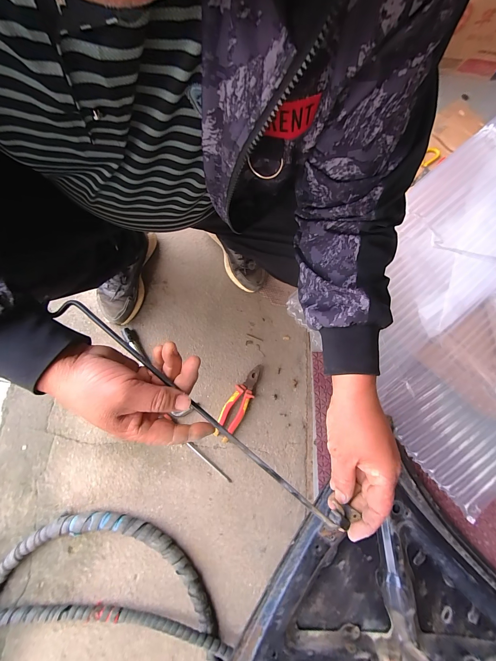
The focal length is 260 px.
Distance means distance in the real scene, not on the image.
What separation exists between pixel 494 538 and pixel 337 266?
0.845 meters

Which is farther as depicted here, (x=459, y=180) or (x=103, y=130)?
(x=459, y=180)

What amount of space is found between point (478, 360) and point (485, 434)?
0.170 meters

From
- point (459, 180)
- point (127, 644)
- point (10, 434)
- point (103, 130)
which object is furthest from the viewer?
point (459, 180)

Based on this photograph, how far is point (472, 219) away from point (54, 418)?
1286 millimetres

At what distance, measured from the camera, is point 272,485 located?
698 millimetres

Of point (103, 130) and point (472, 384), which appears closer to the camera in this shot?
point (103, 130)

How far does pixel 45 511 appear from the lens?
612mm

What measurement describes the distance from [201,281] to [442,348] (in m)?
0.670

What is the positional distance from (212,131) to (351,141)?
0.119 meters

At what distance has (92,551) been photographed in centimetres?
57.9

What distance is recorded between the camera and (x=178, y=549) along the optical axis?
0.587 meters

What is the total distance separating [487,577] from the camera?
1.953ft

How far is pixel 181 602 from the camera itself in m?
0.577

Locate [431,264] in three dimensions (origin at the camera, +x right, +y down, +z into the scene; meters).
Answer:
(0.495, -0.177, 0.706)

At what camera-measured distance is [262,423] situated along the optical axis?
702 millimetres

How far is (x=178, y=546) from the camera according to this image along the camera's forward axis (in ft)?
1.946

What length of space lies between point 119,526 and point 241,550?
0.948ft

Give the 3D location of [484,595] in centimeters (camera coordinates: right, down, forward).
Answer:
(53.0, 59.5, 58.7)

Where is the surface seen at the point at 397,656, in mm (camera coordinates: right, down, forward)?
(296, 643, 517)

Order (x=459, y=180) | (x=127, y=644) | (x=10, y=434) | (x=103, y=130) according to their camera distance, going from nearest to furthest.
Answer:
(x=103, y=130)
(x=127, y=644)
(x=10, y=434)
(x=459, y=180)

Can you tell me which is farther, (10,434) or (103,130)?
(10,434)

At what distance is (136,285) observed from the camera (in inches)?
27.62
